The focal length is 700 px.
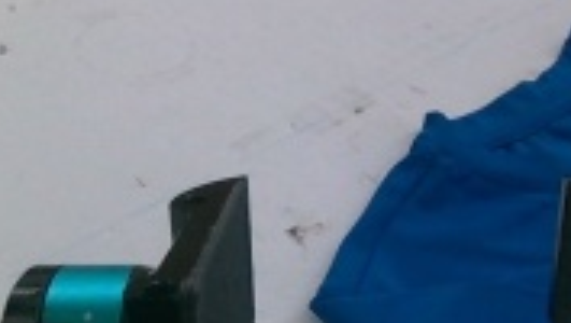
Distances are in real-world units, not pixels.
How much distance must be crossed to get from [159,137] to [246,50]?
0.07m

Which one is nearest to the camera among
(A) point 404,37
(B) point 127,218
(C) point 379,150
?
(B) point 127,218

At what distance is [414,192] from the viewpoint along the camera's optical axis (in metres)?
0.25

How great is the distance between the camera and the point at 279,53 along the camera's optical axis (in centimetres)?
32.2

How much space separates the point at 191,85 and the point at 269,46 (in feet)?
0.15

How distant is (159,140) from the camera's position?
27.0 centimetres

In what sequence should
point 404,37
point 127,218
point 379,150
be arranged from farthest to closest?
point 404,37, point 379,150, point 127,218

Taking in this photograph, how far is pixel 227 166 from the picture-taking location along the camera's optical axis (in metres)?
0.26

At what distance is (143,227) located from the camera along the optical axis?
0.24m

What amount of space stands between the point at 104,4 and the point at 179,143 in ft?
0.35

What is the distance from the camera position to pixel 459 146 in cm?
26.5

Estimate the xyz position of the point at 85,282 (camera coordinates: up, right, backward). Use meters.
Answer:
(-0.015, -0.024, -0.086)

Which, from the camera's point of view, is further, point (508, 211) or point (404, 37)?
point (404, 37)

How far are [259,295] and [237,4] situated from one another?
7.02 inches

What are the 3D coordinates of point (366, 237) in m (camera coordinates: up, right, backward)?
(-0.026, 0.027, -0.232)

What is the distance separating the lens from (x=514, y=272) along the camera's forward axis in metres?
0.23

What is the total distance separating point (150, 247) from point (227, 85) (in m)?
0.09

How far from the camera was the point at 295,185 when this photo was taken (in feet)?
0.84

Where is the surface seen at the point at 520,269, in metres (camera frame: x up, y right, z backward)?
(-0.036, 0.080, -0.228)

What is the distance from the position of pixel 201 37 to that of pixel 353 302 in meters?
0.17

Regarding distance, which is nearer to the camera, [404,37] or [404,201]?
[404,201]

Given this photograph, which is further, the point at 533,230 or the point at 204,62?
the point at 204,62

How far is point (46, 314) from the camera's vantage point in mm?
83
